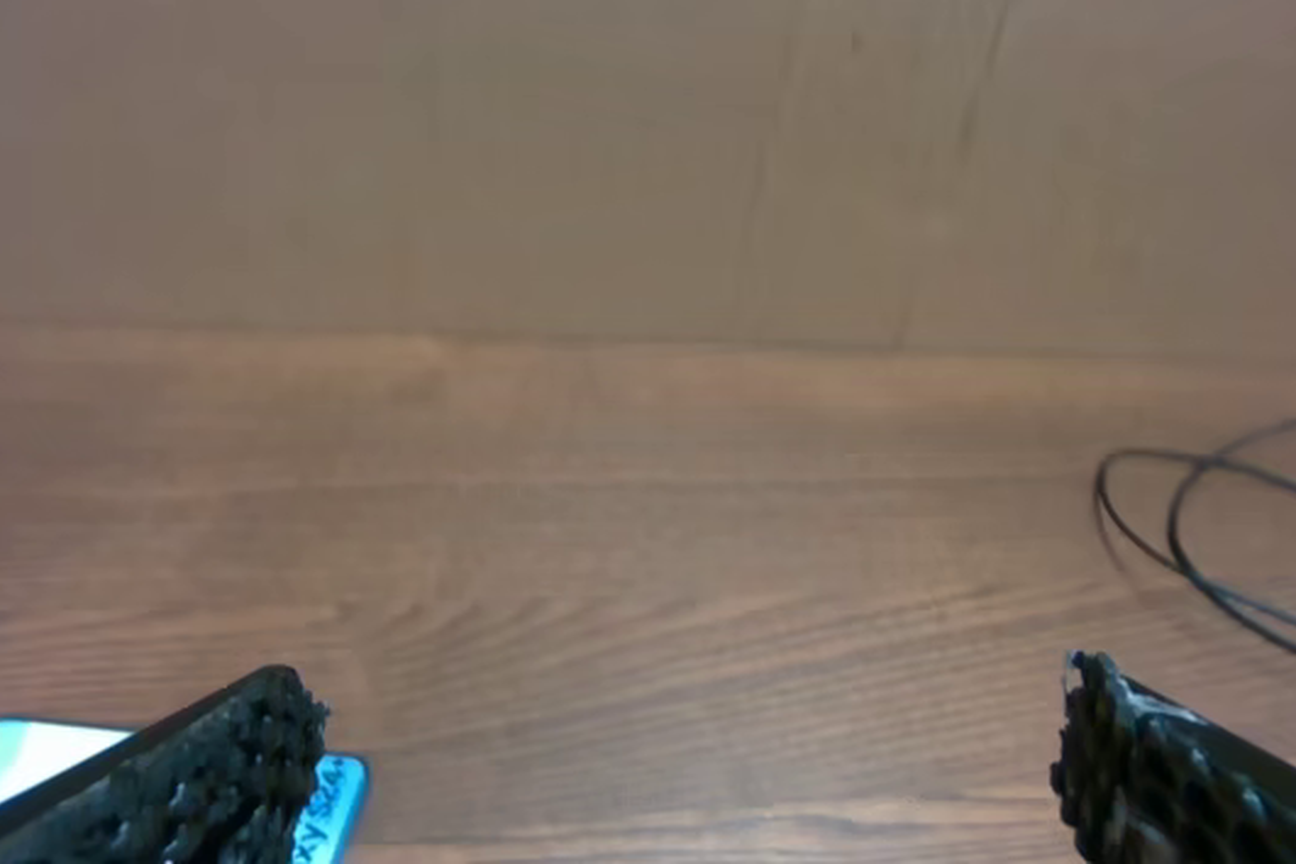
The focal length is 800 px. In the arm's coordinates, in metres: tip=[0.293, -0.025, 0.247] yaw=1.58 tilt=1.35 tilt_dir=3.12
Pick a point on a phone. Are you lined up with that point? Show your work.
Phone: pixel (20, 750)
Where the gripper would land if it went straight down: below the image
Gap right in the image ≈ -0.235 m
Gap up in the image ≈ 0.109 m
Image right, in the arm's axes = (cos(yaw), sin(yaw)) = (cos(1.58), sin(1.58)) = (-0.009, 1.000)
Image up, in the arm's axes = (-sin(yaw), cos(yaw)) = (-1.000, -0.009)
Move = gap right · image right + gap up · image up = -0.235 · (-0.009, 1.000) + 0.109 · (-1.000, -0.009) = (-0.107, -0.236) m
New position = tip + move = (0.293, -0.025) + (-0.107, -0.236) = (0.186, -0.261) m
Distance to move = √((-0.107)² + (-0.236)²) = 0.259 m
Lined up (within 0.02 m)? 0.259 ≥ 0.02, so no
